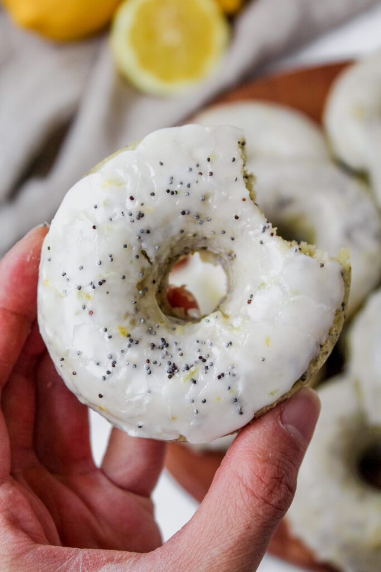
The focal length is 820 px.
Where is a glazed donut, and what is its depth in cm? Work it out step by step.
Position in the image: (134, 304)
Endpoints: (101, 164), (259, 411)
Span in pixels = sqrt((259 - 101)^2 + (411 - 164)^2) = 293 px
Actual span ≈ 7.4 cm
Depth = focal length * actual span / span in pixels = 820 * 7.4 / 293 = 20.7 cm
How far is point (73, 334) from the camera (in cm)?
20.7
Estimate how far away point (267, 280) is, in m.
0.21
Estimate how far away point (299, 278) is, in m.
0.20
